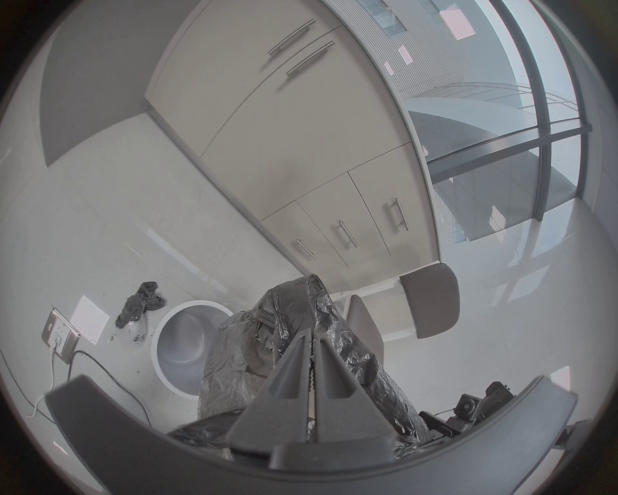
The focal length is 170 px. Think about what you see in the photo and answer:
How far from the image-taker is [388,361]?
1029mm

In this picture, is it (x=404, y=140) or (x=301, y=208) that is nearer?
(x=404, y=140)

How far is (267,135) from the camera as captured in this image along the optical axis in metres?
0.462

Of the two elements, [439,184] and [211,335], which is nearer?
[211,335]

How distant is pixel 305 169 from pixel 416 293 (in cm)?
58.1

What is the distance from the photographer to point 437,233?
575 millimetres

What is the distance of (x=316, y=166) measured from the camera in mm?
514

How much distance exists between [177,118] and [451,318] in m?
1.352

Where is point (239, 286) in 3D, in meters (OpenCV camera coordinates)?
(-0.304, 0.166, 0.684)

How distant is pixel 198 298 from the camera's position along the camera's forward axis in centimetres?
52.5

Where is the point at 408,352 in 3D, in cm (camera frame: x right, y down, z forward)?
(73.5, 76.9, 98.9)

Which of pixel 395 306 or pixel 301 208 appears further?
pixel 395 306

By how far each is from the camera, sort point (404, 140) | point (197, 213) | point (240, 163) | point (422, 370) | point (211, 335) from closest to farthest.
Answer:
point (404, 140) → point (211, 335) → point (240, 163) → point (197, 213) → point (422, 370)

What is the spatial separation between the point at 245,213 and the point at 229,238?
0.167 m

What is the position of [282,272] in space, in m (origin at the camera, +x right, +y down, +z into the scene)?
(-0.150, 0.138, 0.933)

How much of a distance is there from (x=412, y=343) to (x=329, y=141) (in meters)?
1.373

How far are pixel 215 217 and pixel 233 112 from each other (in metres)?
0.436

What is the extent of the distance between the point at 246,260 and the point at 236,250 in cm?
6.7

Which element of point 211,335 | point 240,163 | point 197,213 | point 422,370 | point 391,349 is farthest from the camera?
point 391,349

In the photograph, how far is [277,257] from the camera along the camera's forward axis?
3.049 feet

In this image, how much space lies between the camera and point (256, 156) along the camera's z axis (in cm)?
52.0

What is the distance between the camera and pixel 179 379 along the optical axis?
1.198 ft

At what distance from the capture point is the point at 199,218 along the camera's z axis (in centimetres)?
61.0
